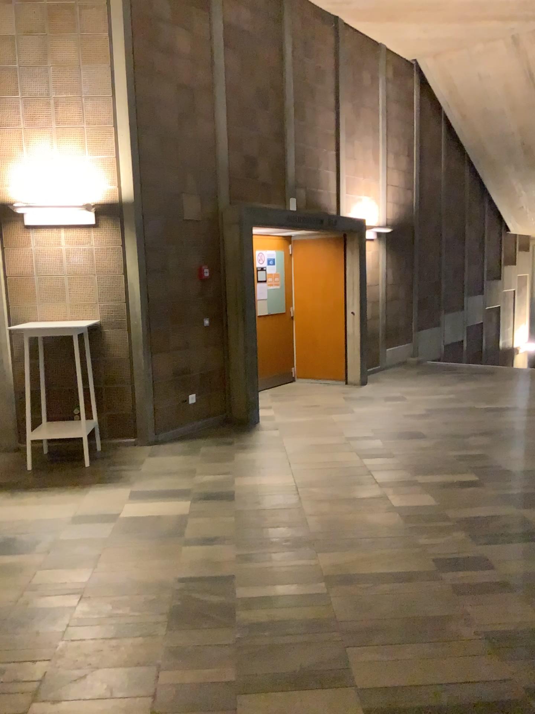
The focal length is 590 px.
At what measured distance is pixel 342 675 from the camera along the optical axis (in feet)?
7.54

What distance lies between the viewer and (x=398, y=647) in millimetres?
2445

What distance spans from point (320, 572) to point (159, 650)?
3.13 feet

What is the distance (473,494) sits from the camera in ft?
13.3

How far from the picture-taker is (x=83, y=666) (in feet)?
7.79

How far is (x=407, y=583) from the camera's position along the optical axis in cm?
294

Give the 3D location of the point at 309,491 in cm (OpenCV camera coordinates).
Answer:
(31, 101, 423)

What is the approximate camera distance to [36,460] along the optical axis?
15.9 feet

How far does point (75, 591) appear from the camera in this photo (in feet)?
9.61

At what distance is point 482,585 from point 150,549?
177 cm

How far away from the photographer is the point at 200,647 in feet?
8.16

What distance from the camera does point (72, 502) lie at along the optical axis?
4.07m

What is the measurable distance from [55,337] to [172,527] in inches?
84.5

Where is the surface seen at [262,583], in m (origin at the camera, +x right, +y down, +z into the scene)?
(-0.02, 1.18, 2.98)

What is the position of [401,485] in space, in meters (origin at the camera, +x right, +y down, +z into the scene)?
(0.97, 0.98, 4.27)

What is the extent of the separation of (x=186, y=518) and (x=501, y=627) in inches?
76.9
